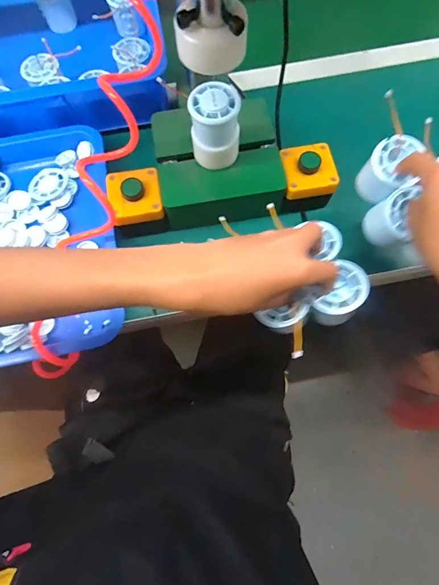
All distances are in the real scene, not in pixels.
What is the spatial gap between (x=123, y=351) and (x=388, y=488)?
77.6cm

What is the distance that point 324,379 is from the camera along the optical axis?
1.11 m

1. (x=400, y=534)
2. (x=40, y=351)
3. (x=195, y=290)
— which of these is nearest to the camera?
(x=195, y=290)

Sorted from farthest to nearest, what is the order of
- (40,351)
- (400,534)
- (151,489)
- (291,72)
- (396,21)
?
(400,534), (396,21), (291,72), (40,351), (151,489)

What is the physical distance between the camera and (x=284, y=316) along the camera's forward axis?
0.33 m

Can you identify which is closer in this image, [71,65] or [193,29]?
[193,29]

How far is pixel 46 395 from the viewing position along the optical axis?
34.31 inches

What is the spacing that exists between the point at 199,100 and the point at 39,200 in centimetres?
27.3

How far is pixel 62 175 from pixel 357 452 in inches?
40.31

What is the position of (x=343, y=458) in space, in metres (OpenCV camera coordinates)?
(0.370, 0.496, 0.994)

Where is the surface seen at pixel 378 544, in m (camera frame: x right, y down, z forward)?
(0.395, 0.628, 0.829)

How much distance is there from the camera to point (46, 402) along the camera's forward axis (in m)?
0.87

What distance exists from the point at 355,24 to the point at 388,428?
971 mm

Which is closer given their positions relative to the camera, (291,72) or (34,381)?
(291,72)

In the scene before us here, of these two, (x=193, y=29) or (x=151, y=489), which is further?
(x=151, y=489)

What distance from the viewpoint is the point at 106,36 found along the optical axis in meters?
0.58

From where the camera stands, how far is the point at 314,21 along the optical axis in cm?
64.1

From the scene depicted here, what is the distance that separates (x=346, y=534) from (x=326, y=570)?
0.10 meters

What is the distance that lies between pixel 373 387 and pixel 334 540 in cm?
42.8

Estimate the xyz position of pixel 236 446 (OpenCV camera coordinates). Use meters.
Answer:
(0.023, 0.206, 0.446)

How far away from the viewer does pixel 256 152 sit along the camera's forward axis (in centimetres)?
44.3

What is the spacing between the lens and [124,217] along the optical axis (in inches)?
16.44

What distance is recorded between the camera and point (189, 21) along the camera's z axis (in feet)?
0.90
